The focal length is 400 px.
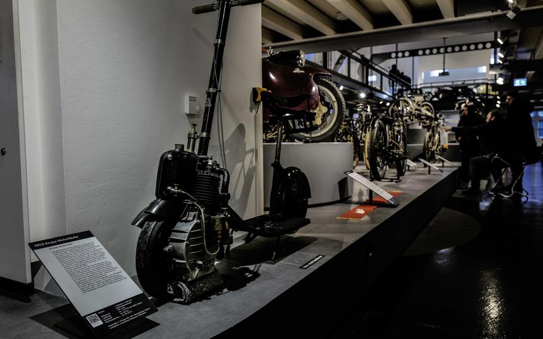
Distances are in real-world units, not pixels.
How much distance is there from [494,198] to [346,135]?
3.20m

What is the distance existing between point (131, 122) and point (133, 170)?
0.82 feet

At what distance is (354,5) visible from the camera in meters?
4.99

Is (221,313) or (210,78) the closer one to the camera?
(221,313)

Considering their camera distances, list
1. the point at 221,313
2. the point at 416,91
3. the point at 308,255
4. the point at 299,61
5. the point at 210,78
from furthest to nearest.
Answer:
the point at 416,91 > the point at 299,61 > the point at 308,255 > the point at 210,78 > the point at 221,313

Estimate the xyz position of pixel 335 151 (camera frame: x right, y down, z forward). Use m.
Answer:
(0.71, -0.20, 4.48)

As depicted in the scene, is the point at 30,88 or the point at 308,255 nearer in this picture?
the point at 30,88

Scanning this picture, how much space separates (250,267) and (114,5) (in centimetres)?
151

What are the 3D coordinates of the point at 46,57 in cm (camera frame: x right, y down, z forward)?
(-99, -49, 178)

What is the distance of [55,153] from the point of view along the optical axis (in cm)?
179

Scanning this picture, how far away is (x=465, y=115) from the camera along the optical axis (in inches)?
311

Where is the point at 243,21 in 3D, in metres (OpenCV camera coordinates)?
(-0.21, -1.11, 3.03)

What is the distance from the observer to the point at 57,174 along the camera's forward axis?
5.86ft

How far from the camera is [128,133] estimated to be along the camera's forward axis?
2.04 metres

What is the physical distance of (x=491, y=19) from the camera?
16.8 ft

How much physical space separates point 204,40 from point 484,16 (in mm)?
4163

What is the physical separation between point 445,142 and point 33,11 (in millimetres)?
11649

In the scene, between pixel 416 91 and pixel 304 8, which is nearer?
pixel 304 8

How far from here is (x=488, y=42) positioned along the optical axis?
15.7 meters

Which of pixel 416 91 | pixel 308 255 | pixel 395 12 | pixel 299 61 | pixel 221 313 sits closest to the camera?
pixel 221 313

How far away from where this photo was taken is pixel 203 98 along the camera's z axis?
8.35 ft

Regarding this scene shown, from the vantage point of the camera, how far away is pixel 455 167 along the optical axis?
9.30m

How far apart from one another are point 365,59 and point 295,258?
12.8 m
